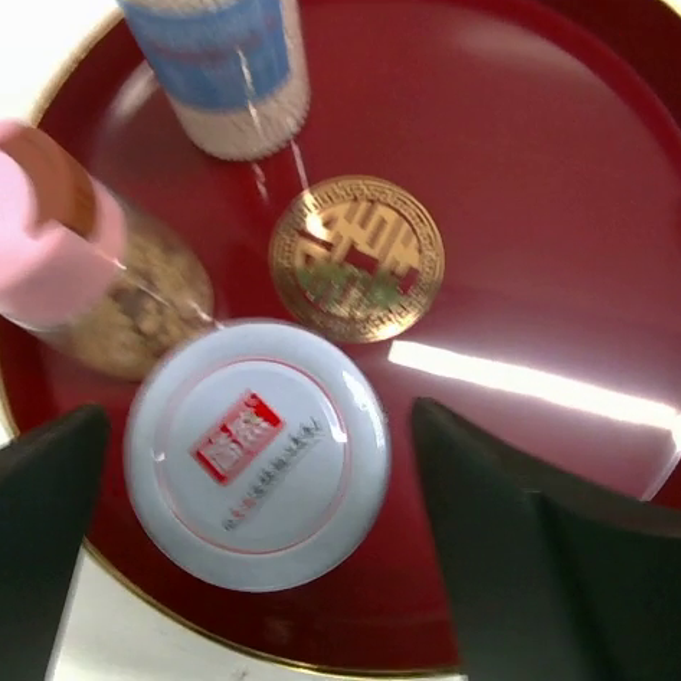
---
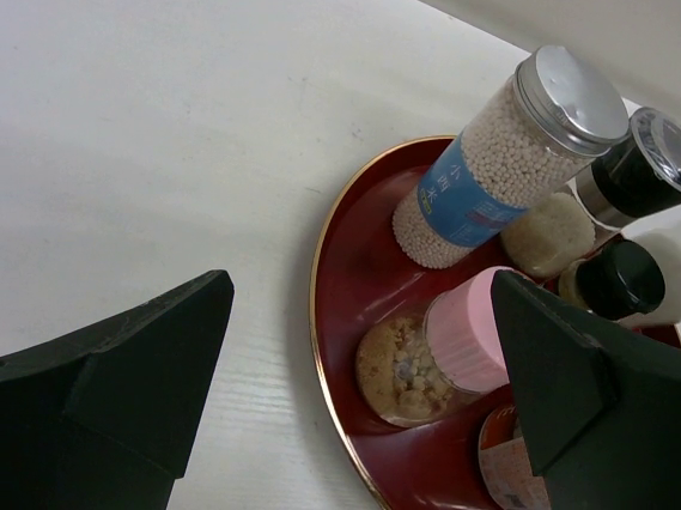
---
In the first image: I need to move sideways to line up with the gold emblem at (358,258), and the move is 3.9 cm to the right.
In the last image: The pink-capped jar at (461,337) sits 6.0 cm from the gripper's fingertips.
